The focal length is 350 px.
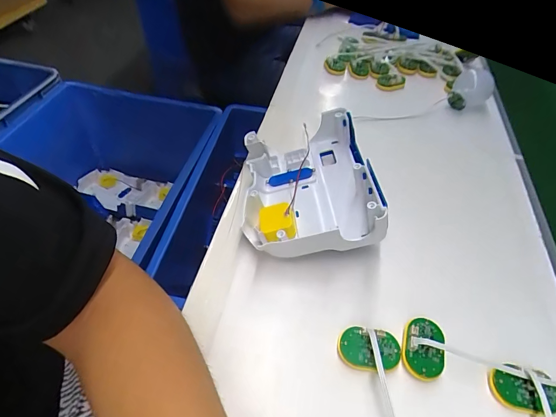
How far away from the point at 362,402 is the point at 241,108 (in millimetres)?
731

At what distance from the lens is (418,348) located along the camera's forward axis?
312mm

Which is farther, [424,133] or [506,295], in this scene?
[424,133]

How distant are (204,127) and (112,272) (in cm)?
63.1

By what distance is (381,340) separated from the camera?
0.32 meters

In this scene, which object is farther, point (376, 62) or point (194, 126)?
point (194, 126)

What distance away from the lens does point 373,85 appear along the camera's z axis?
0.65m

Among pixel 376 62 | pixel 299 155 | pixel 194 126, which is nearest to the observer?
pixel 299 155

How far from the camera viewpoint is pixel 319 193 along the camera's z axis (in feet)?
1.46

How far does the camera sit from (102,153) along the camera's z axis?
1.01 metres

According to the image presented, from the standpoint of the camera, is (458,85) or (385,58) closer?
(458,85)

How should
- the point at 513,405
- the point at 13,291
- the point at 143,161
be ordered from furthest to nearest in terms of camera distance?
the point at 143,161, the point at 513,405, the point at 13,291

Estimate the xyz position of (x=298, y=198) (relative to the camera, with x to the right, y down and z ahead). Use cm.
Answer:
(2.6, -1.3, 44.1)

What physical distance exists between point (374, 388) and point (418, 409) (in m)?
0.04

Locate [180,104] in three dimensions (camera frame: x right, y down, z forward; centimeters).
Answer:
(-23.8, -25.3, 85.6)

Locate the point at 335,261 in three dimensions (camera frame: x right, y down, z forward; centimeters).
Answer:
(6.2, 5.6, 37.5)

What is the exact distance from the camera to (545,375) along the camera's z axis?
0.985 ft

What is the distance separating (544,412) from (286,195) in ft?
1.04

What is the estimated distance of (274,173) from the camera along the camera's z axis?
44.3 cm

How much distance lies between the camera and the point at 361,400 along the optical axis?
290 millimetres

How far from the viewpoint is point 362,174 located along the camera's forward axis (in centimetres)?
38.1

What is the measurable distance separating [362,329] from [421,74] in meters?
0.55
